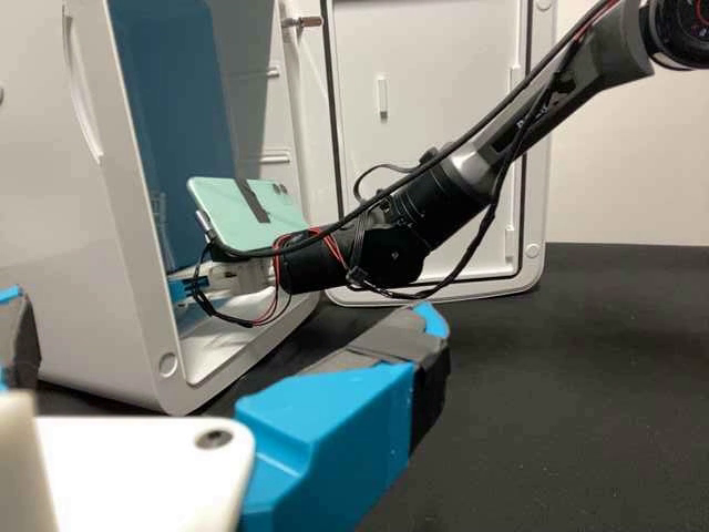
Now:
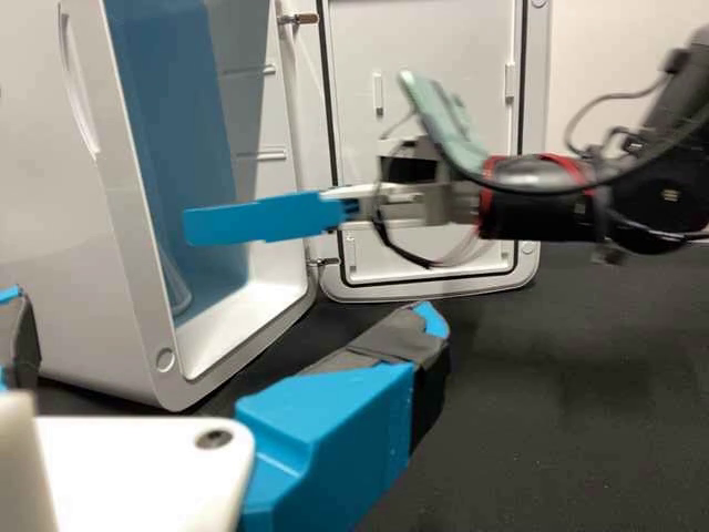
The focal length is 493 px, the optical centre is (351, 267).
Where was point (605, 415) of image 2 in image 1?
[613, 421]
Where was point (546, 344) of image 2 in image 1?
[552, 348]
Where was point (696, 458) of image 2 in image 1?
[706, 465]
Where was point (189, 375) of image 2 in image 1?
[192, 379]
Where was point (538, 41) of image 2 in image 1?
[543, 44]
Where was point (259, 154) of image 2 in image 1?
[263, 157]
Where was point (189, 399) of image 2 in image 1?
[192, 404]
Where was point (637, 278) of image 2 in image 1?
[643, 282]
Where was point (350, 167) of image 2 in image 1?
[354, 171]
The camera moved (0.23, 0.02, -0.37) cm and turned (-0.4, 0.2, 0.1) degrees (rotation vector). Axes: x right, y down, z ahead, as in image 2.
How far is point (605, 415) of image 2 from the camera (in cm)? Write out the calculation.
Match in image 1: (613, 421)
Lens distortion: small
Corrected for the turn = (613, 421) rotated by (0.4, -0.2, -0.1) degrees = (611, 416)
Disparity in x = 611 - 605 = 6 px, too small to triangulate
Depth ≈ 37.2 cm
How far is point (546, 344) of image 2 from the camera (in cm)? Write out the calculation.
Match in image 1: (552, 348)
Lens distortion: small
Corrected for the turn = (552, 348) rotated by (0.4, -0.2, -0.1) degrees = (550, 344)
Disparity in x = 550 - 546 = 4 px, too small to triangulate
Depth ≈ 47.7 cm
